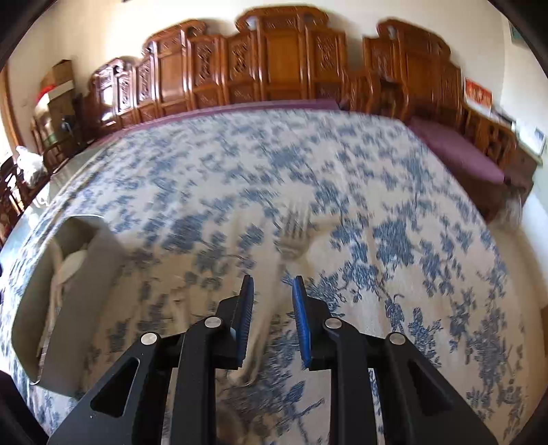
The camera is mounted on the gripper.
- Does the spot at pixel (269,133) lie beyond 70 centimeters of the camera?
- no
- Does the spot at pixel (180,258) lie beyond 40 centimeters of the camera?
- no
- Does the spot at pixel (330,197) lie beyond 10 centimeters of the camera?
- yes
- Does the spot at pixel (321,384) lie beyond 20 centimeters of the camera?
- no
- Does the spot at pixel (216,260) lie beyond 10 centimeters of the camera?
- yes
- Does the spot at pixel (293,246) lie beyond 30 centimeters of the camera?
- no
